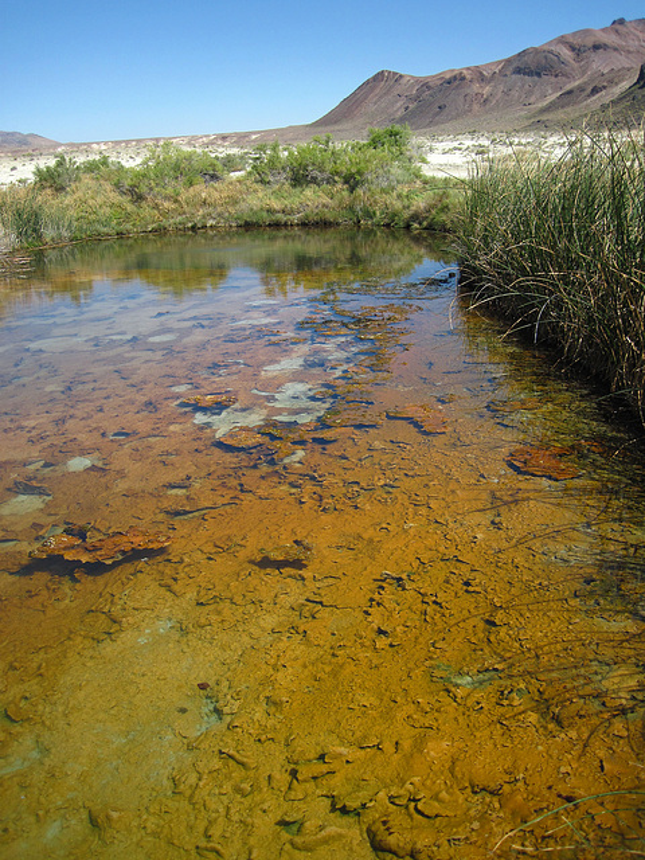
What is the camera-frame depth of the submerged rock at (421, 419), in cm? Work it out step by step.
Edge pixels: (387, 411), (447, 430)
True size parallel to the image plane ≈ 35.9 cm
Size in the image = √((447 - 387)² + (430 - 411)²) = 63 px
Focal length ≈ 570 px
Distance = focal length · true size / size in the image = 570 · 35.9 / 63 = 324.8 cm
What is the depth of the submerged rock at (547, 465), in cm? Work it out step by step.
Edge pixels: (507, 463), (574, 465)
True size parallel to the image plane ≈ 31.2 cm
Size in the image = √((574 - 507)² + (465 - 463)²) = 67 px
Distance = focal length · true size / size in the image = 570 · 31.2 / 67 = 265.4 cm
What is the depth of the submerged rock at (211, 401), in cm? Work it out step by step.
Edge pixels: (178, 404), (236, 399)
True size parallel to the image plane ≈ 38.3 cm
Size in the image = √((236 - 178)² + (404 - 399)²) = 58 px
Distance = focal length · true size / size in the image = 570 · 38.3 / 58 = 376.4 cm
